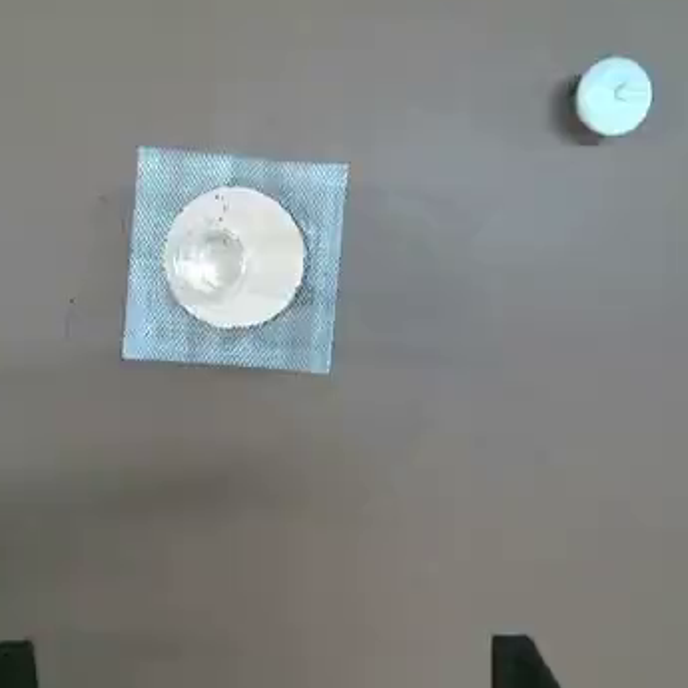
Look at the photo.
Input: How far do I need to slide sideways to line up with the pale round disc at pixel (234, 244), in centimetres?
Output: left: 3.9
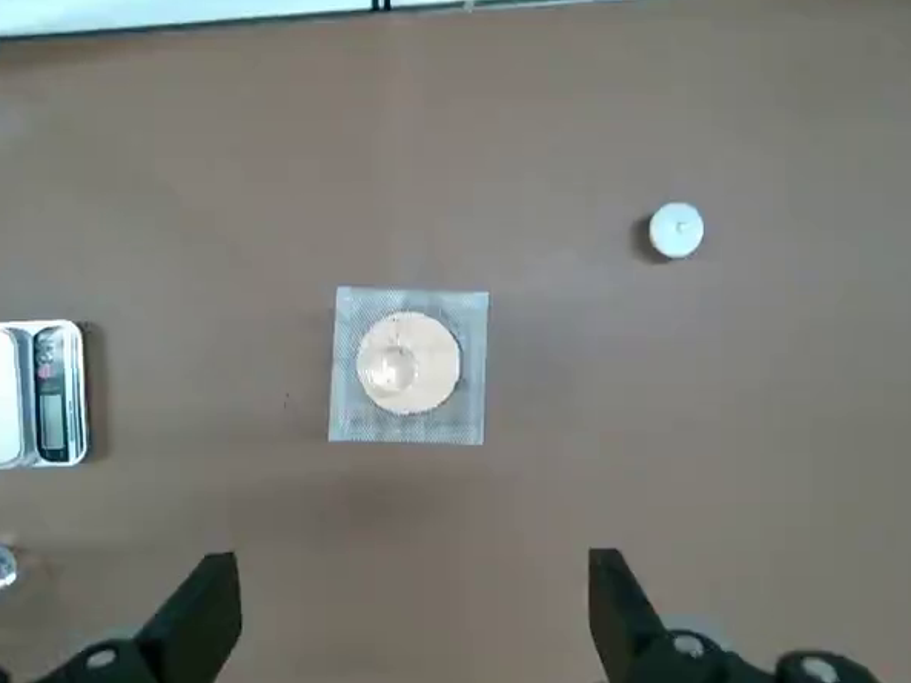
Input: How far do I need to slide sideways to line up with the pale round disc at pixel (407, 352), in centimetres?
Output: left: 2.8
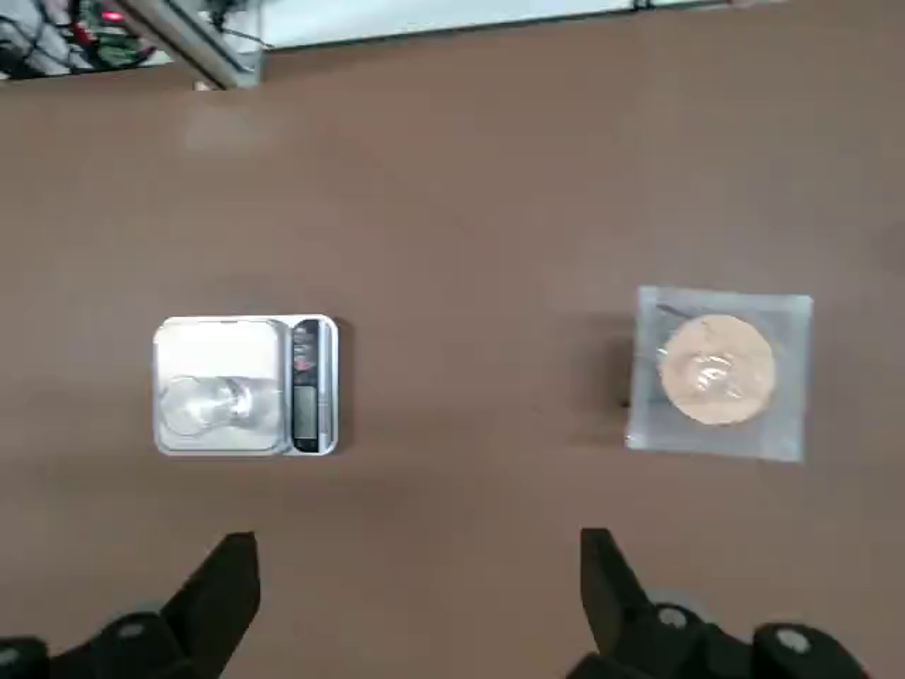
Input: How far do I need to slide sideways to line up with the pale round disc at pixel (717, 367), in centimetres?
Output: right: 20.5
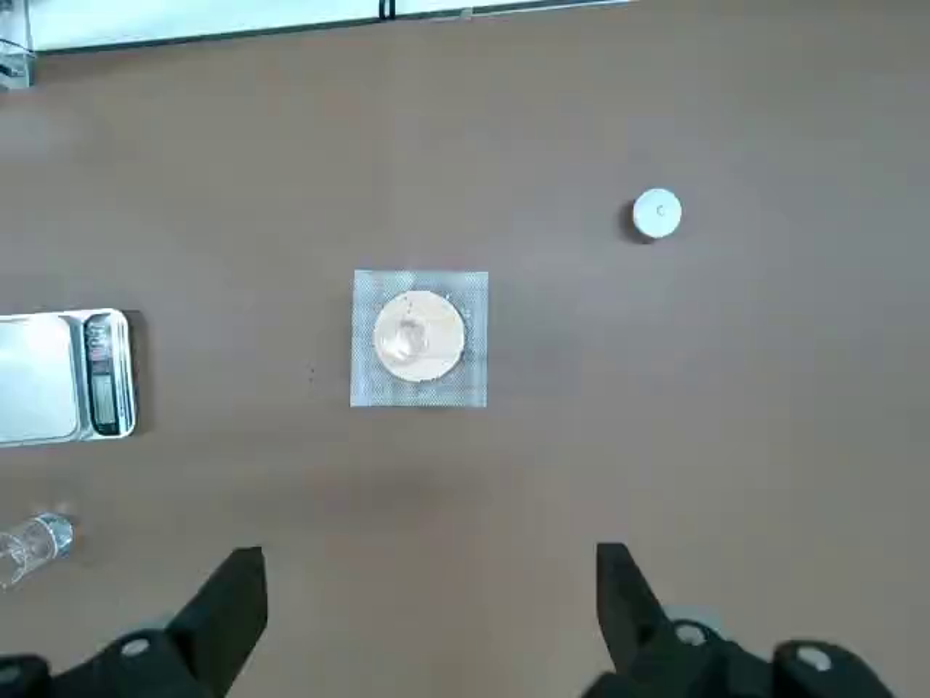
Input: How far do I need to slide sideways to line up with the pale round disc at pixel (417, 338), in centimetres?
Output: left: 3.7
